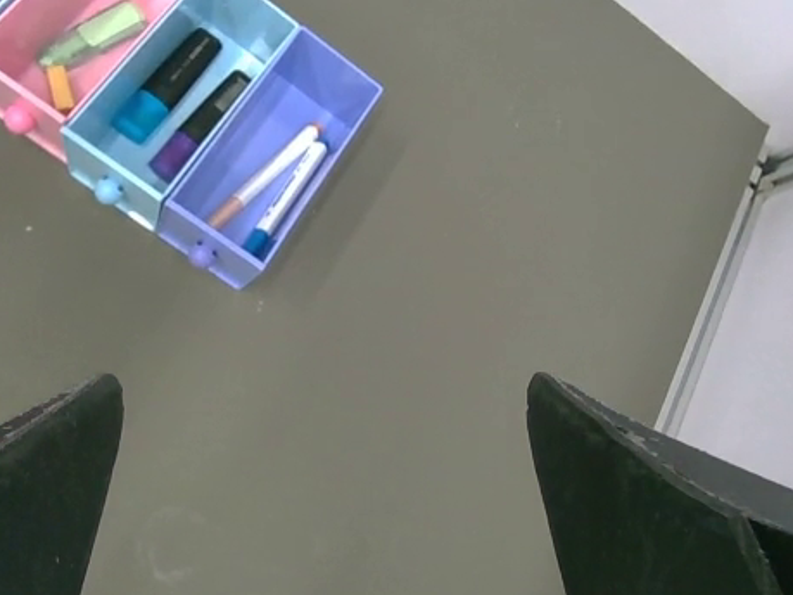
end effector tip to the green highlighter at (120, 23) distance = 44 cm
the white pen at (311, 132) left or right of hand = left
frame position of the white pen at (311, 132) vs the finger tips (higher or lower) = higher
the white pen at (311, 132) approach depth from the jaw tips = 36 cm
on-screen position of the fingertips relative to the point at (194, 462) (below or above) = above
